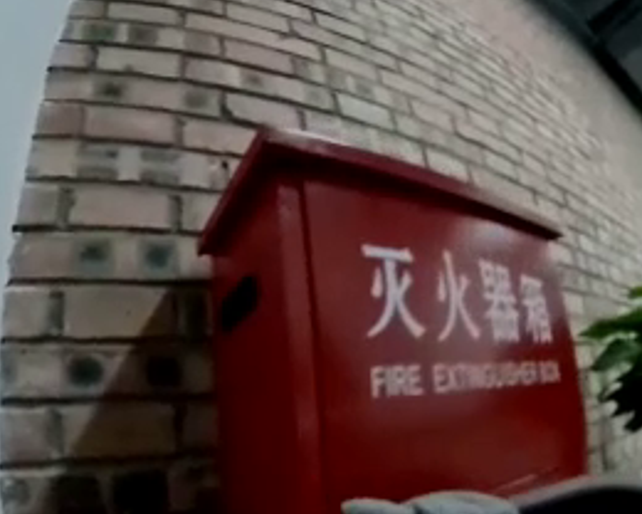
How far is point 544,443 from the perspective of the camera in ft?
0.95

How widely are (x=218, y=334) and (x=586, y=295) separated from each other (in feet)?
3.11

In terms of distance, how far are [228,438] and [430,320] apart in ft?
0.64

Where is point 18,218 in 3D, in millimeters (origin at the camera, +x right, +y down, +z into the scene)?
(-313, -58, 323)

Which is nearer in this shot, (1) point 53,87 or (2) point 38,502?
(2) point 38,502

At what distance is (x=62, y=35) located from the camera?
1.448ft

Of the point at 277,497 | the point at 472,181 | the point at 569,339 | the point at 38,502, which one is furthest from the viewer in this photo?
the point at 472,181

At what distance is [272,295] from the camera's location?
231 mm

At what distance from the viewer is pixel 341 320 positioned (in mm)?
222

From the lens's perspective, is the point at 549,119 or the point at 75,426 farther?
the point at 549,119

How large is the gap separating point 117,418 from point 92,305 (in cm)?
11.9

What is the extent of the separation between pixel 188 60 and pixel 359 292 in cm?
47.5

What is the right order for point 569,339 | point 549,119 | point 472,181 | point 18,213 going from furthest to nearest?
1. point 549,119
2. point 472,181
3. point 569,339
4. point 18,213

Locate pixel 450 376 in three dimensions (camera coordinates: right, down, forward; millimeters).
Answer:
(93, 80, 251)

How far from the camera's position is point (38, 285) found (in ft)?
1.01

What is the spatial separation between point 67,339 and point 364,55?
72.6 cm

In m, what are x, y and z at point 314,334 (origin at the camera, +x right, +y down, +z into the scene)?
(-0.003, 0.044, 0.210)

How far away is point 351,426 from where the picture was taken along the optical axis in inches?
7.80

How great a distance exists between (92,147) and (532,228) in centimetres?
49.2

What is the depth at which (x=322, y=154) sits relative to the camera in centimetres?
25.4

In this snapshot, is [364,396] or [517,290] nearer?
[364,396]

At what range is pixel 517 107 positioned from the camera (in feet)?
3.48

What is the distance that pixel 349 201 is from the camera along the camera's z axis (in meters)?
0.26
